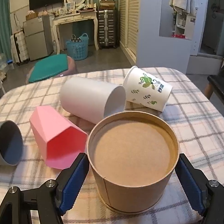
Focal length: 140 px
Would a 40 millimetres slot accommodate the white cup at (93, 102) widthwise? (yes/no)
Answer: No
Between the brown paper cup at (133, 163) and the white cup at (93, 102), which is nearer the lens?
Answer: The brown paper cup
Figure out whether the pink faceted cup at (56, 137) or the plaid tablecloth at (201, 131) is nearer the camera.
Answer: The pink faceted cup
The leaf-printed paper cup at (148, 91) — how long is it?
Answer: 82 millimetres
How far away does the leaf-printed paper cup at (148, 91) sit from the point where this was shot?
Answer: 235 millimetres
